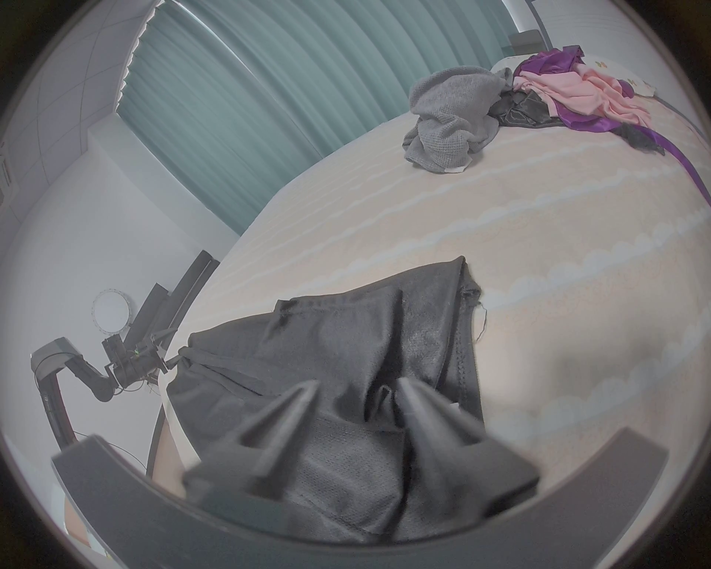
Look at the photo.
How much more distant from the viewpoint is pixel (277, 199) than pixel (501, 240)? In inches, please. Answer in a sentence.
Pixel (277, 199) is farther by 36.3 inches.
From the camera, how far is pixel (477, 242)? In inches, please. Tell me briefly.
About 5.3 inches from the camera.
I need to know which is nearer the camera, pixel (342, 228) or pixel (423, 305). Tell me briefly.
Closer: pixel (423, 305)
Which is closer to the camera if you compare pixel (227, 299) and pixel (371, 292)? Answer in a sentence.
It looks like pixel (371, 292) is nearer.
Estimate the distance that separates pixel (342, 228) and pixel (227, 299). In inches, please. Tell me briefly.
approx 14.0 inches
